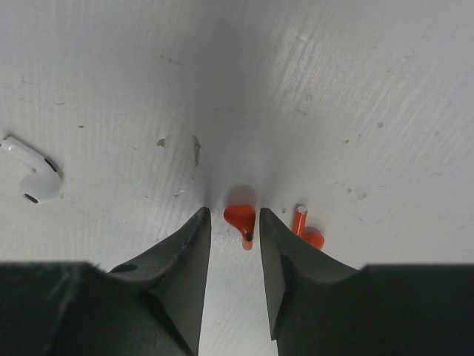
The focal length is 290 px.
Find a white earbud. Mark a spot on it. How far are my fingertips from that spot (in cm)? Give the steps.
Where the fingertips would meet: at (235, 214), depth ≈ 14.9 cm
White earbud: at (40, 187), depth ≈ 13.0 cm
Ahead = object depth - fingertip depth = 13.0 - 14.9 = -1.9 cm
Right of the fingertips ≈ -8.9 cm
Down from the fingertips ≈ -1.4 cm
Distance = √(ahead² + right² + down²) = √((-1.9)² + (-8.9)² + (-1.4)²) = 9.2 cm
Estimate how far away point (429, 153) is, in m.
0.141
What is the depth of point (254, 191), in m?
0.148
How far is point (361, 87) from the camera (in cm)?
12.3
